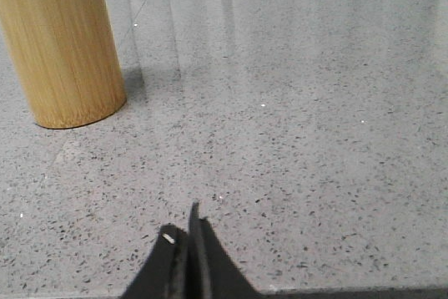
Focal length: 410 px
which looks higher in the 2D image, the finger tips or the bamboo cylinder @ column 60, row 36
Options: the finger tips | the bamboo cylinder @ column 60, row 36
the bamboo cylinder @ column 60, row 36
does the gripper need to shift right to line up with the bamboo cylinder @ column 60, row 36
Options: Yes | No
No
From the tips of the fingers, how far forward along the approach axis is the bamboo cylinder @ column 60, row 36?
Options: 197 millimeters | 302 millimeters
197 millimeters
